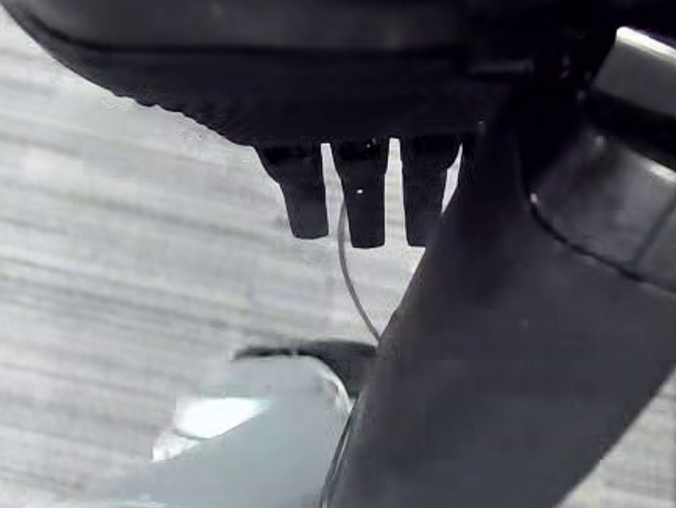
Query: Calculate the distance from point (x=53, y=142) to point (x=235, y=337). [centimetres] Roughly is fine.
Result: 37 cm
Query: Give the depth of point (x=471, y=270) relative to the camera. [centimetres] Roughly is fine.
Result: 6 cm
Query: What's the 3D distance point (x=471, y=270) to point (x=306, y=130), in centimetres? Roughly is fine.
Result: 3 cm
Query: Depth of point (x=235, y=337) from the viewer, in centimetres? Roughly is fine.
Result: 63 cm
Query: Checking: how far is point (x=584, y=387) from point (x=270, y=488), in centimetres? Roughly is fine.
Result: 16 cm
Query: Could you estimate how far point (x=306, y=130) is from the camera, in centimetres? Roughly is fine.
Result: 8 cm
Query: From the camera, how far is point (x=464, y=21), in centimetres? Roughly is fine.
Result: 5 cm
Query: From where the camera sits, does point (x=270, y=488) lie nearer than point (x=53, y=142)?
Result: yep
